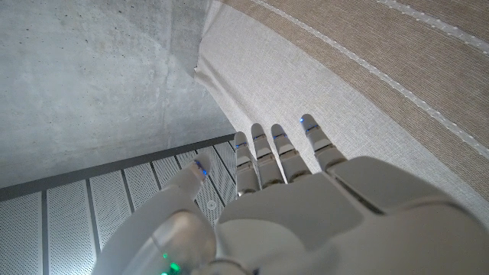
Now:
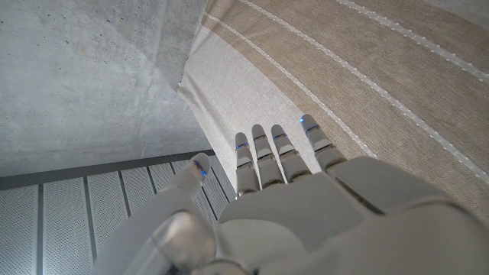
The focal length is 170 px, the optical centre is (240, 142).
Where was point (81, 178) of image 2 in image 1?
[119, 171]
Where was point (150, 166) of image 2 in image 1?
[178, 155]
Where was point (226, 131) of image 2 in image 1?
[249, 110]
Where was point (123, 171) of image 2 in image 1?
[154, 162]
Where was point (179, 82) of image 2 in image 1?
[195, 67]
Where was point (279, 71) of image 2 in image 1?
[305, 31]
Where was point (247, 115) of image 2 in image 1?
[271, 89]
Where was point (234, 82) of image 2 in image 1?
[253, 56]
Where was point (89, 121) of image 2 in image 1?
[118, 117]
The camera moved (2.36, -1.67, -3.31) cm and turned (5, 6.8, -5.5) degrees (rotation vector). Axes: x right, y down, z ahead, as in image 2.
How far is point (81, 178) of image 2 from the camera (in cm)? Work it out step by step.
In image 1: (119, 171)
Lens distortion: small
Corrected for the turn = (119, 171) rotated by (-5, -6.8, 5.5) degrees = (80, 176)
Disparity in y = 176 - 178 = -2 px, too small to triangulate
Depth: about 116.5 cm
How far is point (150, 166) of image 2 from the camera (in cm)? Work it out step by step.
In image 1: (178, 155)
Lens distortion: small
Corrected for the turn = (178, 155) rotated by (-5, -6.8, 5.5) degrees = (152, 164)
Disparity in x = 152 - 150 = 2 px, too small to triangulate
Depth: about 144.9 cm
